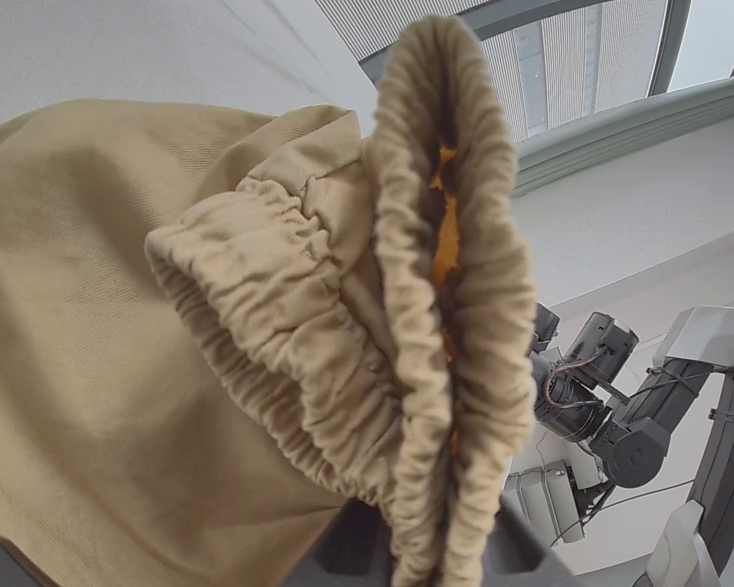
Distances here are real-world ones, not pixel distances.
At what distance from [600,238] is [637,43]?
110.5 cm

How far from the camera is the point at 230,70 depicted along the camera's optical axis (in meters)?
0.282

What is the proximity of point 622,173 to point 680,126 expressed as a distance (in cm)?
56.8

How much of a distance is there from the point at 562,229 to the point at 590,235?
0.575ft

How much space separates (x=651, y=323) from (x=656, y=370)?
2.337 metres

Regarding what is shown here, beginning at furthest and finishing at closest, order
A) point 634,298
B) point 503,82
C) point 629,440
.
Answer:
point 634,298, point 503,82, point 629,440

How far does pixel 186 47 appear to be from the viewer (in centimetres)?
22.5

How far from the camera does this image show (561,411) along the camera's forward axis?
9.05 inches

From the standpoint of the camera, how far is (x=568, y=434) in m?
0.235

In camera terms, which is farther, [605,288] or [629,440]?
[605,288]

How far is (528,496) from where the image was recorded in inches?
65.90

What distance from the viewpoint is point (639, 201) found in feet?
4.546

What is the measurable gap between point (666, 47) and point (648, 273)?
4.418 feet

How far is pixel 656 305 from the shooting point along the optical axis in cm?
168.0

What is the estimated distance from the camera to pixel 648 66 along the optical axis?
1.011 meters

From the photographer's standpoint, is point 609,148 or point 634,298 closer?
point 609,148

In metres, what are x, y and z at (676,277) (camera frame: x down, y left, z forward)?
(-0.120, -2.261, 1.612)

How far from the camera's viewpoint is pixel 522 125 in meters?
1.385

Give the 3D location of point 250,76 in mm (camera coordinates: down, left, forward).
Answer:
(-248, 143, 313)

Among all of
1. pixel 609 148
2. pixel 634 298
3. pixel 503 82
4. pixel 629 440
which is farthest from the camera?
pixel 634 298

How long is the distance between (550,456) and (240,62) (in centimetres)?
264.8

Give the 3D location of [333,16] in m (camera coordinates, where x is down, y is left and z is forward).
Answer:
(-1.000, 0.161, 0.911)

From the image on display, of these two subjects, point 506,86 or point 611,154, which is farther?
point 611,154
